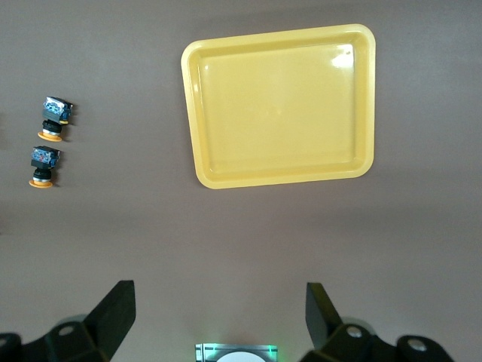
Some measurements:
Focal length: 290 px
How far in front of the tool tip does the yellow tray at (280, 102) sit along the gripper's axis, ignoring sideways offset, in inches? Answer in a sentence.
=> In the gripper's forward direction, the gap from the tips to the yellow tray at (280, 102) measures 15.7 inches.
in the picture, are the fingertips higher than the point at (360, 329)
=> Yes.
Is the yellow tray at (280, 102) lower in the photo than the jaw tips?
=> No.
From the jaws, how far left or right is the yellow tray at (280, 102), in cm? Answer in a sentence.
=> To line the gripper up with the yellow tray at (280, 102), it needs to move 8.4 centimeters right.
